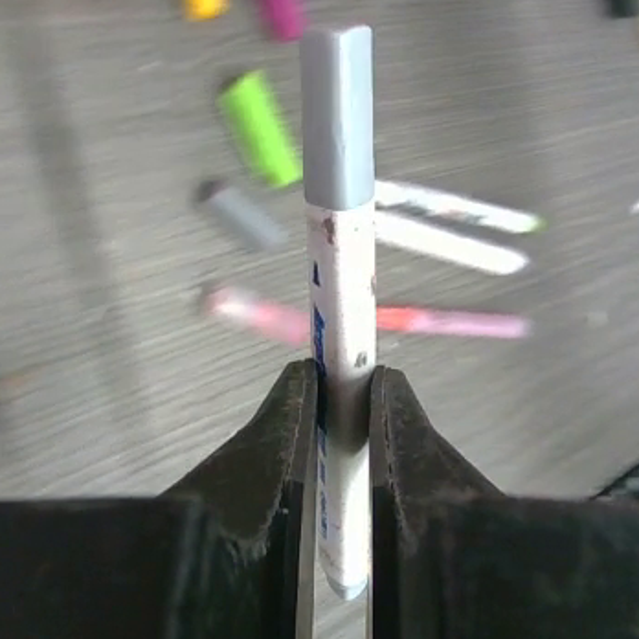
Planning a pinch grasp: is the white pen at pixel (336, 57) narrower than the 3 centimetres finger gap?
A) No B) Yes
B) Yes
